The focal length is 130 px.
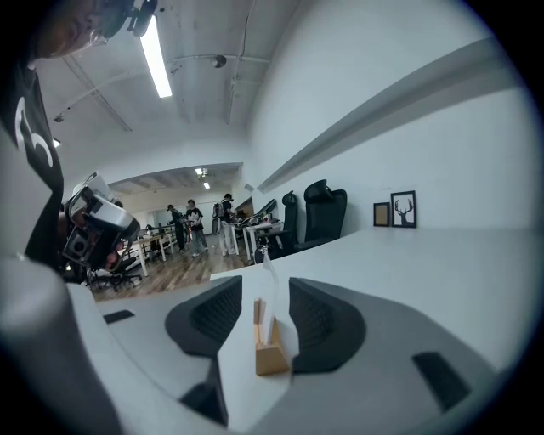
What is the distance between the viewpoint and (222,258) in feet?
8.871

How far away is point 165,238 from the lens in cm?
364.3

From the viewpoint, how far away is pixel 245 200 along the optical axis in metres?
3.891

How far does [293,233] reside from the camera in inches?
51.95

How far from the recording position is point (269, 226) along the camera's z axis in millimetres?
1776

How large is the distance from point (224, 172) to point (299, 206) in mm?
3793

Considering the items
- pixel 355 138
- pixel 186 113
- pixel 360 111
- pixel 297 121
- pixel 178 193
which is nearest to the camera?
pixel 360 111

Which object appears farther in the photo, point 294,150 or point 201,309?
point 294,150

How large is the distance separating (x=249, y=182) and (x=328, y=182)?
181.4cm

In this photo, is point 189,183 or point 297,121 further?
point 189,183

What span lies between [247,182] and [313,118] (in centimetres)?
187.5

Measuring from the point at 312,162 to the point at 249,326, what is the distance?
1272mm

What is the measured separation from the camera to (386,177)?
57.4 cm

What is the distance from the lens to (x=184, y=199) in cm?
430.9

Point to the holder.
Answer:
(273,358)

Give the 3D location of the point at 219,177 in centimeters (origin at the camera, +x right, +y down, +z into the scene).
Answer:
(-182.8, -142.7, 440.0)

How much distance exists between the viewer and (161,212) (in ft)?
13.249

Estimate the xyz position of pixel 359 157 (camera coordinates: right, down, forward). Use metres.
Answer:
(0.597, -0.389, 0.704)
